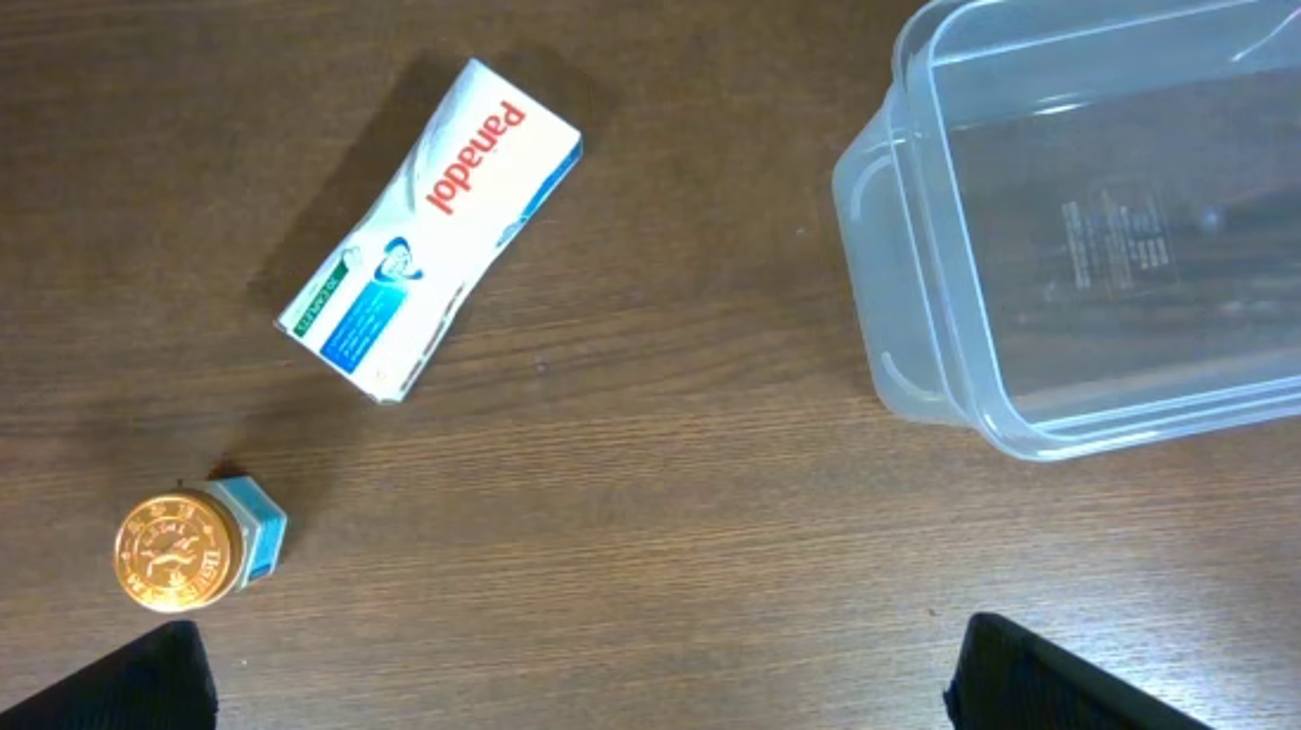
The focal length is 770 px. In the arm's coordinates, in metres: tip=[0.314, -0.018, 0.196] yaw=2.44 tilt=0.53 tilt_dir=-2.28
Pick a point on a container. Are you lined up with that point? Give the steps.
Container: pixel (1091, 174)
Spot straight below the gripper: (585, 515)
Offset right in the picture ~ 0.205 m
Offset up in the picture ~ 0.139 m
Picture right, in the arm's axes = (cos(yaw), sin(yaw)) = (cos(2.44), sin(2.44)) = (-0.764, 0.645)
Picture up, in the arm's axes = (-sin(yaw), cos(yaw)) = (-0.645, -0.764)
Move = offset right * picture right + offset up * picture up = 0.205 * (-0.764, 0.645) + 0.139 * (-0.645, -0.764) = (-0.246, 0.026) m
Goal = tip + move = (0.314, -0.018) + (-0.246, 0.026) = (0.068, 0.008) m
Length of the move = sqrt((-0.246)**2 + 0.026**2) = 0.247 m
Lined up (within 0.02 m)? 0.247 >= 0.02, so no
